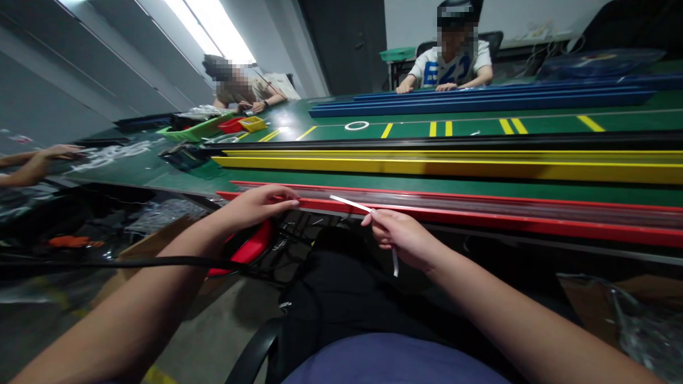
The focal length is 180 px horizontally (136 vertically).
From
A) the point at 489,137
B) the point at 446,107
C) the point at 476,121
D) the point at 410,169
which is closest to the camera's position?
the point at 410,169

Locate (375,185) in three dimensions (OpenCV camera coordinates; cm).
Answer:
(9.0, -2.3, 44.8)

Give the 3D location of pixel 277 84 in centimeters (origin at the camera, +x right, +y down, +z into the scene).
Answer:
(-62.2, -143.4, 186.8)

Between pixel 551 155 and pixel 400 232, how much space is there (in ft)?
1.407

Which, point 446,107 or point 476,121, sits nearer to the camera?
point 476,121

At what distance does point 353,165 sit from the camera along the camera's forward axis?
1.580 ft

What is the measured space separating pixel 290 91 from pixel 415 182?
2.107 metres

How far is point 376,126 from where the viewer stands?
738 millimetres

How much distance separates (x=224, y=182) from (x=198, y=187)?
0.092 metres

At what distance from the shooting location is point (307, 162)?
0.547 m

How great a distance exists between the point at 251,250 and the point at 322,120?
829 millimetres

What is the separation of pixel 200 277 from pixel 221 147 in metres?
0.768

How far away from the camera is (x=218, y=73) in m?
1.255

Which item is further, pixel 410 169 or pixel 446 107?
pixel 446 107

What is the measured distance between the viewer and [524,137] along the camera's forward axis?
457 mm

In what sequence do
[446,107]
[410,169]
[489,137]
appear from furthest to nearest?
[446,107], [489,137], [410,169]

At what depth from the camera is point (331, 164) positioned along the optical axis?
20.12 inches

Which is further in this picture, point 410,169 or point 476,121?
point 476,121

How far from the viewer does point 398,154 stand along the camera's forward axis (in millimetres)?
477

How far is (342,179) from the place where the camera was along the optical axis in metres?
0.497

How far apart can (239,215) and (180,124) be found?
1.128 metres

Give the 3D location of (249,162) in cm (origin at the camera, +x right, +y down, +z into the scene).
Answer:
(-31.4, -13.9, 66.1)

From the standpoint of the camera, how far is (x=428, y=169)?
0.411m
